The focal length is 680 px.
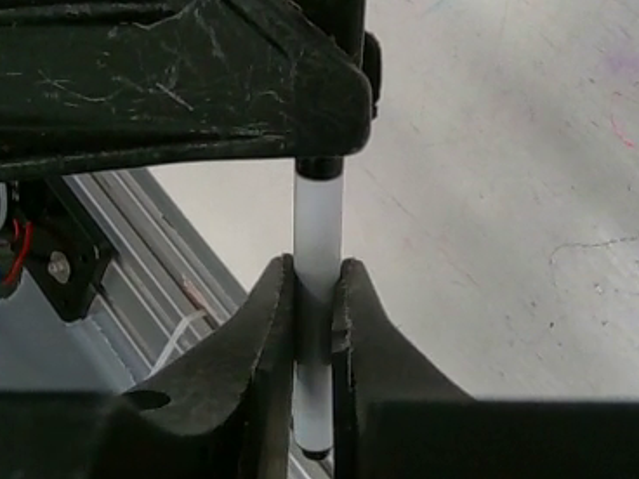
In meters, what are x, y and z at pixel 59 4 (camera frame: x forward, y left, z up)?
(0.096, 0.037, 0.034)

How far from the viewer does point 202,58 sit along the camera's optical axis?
0.331ft

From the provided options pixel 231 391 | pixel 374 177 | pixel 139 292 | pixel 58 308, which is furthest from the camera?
pixel 58 308

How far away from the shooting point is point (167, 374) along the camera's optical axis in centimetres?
8.7

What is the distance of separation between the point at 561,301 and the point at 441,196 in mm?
56

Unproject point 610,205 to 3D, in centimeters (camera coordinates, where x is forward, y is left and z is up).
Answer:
(21.1, -9.2, 1.1)

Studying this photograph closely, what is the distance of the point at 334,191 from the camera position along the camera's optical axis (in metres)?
0.13

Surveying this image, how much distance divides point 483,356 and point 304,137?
0.557ft

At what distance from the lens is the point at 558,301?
229 mm

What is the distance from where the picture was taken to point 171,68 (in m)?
0.10

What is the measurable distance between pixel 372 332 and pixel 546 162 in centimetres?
14.2

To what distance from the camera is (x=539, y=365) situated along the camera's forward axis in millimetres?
239

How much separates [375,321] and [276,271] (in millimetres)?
34

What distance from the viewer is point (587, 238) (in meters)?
0.22

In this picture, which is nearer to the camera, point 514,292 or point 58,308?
point 514,292

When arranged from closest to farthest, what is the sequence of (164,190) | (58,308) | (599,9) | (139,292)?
(599,9)
(164,190)
(139,292)
(58,308)

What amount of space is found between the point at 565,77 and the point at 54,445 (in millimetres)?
206

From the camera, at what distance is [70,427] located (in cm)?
3.9

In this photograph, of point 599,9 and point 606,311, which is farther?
point 606,311

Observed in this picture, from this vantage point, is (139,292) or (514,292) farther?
(139,292)

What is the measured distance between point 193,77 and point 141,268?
0.29 metres

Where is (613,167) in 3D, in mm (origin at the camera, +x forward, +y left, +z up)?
(208, -92, 23)

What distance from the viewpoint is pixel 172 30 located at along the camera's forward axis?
9.9 centimetres
